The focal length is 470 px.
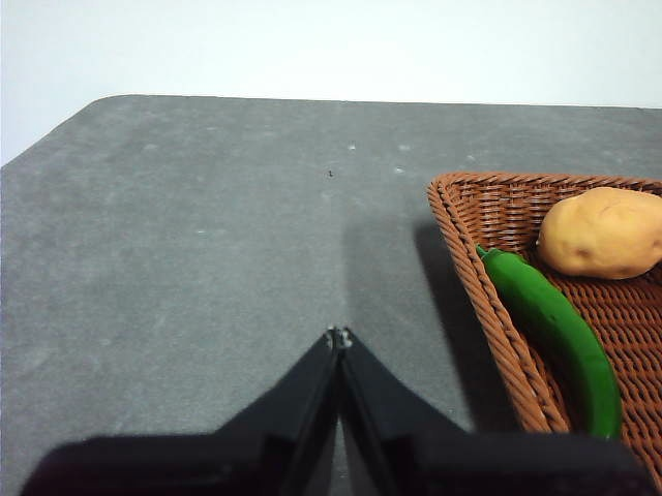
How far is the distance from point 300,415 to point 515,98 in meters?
0.78

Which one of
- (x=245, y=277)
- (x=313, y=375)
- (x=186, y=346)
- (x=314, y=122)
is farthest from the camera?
(x=314, y=122)

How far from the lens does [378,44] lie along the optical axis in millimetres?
700

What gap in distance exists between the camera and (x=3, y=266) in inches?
13.68

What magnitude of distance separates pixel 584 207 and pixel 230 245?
0.26 m

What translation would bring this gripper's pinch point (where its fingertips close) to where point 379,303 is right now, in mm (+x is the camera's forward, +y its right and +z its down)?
(199, 29, 12)

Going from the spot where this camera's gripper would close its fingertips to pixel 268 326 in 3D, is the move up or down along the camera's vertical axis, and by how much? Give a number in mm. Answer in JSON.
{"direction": "down", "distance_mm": 24}

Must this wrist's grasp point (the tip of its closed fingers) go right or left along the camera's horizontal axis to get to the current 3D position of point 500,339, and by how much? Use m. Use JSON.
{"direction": "right", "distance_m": 0.076}

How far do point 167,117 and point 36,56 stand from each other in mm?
230

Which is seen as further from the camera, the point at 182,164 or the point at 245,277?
the point at 182,164

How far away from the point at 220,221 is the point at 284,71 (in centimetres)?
38.8

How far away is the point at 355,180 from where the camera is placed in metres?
0.50

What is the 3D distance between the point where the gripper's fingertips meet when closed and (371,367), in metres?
0.03

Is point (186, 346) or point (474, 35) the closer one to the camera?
point (186, 346)

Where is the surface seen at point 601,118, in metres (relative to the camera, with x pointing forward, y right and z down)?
(0.714, 0.397, -0.198)

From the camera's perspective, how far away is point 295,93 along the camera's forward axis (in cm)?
73.3

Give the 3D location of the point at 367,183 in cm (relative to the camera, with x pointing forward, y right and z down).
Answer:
(49.4, 3.0, -6.9)

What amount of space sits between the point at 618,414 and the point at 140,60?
0.73m

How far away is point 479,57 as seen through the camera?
718mm

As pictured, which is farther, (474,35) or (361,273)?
(474,35)

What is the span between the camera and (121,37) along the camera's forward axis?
67.4 cm

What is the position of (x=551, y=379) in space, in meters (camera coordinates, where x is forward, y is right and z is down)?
(0.263, 0.119, 0.073)

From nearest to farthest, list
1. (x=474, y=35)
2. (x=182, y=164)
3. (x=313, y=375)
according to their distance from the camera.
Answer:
(x=313, y=375) < (x=182, y=164) < (x=474, y=35)

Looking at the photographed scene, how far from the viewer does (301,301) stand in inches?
12.97

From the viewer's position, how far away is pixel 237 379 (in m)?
0.27

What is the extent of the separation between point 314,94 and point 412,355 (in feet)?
1.80

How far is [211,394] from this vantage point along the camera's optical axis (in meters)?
0.26
